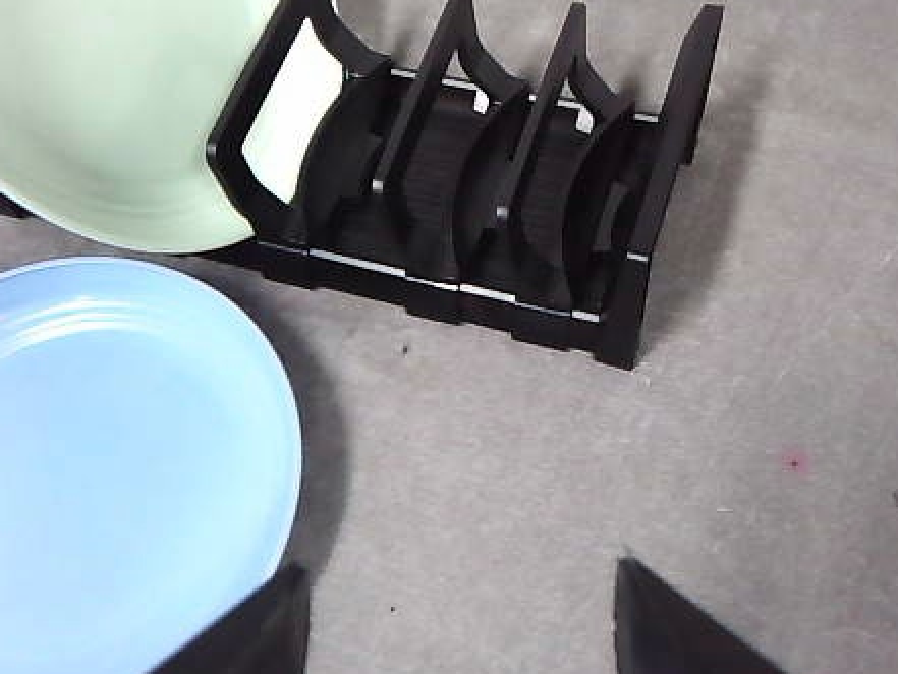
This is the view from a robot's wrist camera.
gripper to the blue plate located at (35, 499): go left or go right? It's left for the blue plate located at (35, 499).
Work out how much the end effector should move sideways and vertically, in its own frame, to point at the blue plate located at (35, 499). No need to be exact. Go 17 cm left and 11 cm down.
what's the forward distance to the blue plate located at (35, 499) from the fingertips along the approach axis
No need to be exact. Still 22 cm.
